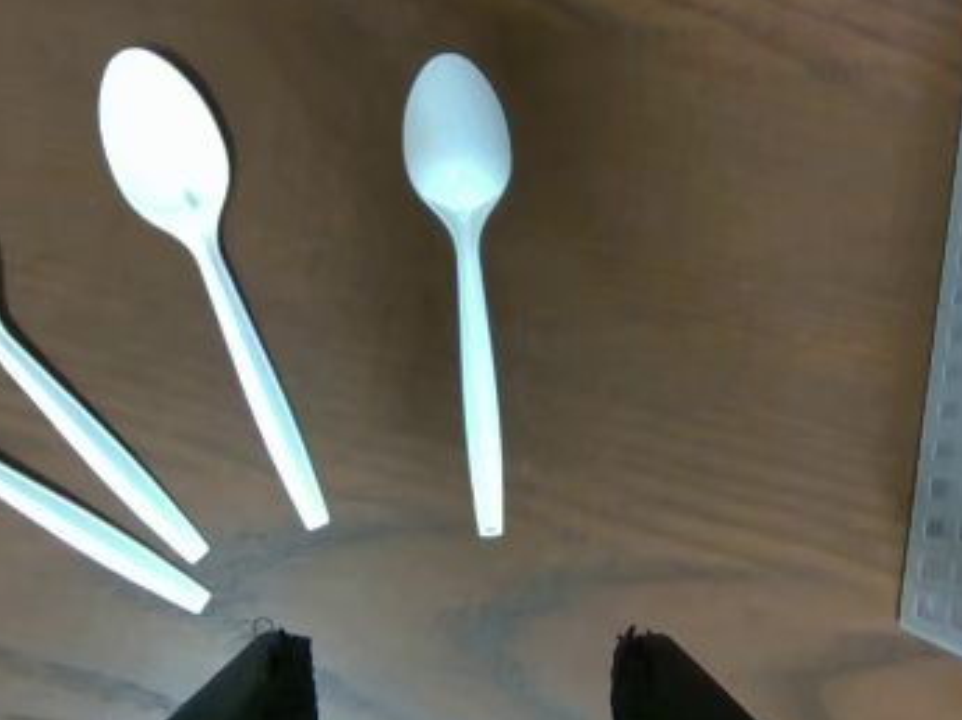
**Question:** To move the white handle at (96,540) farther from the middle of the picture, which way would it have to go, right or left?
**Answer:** left

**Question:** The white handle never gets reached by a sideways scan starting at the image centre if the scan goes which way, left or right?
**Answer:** right

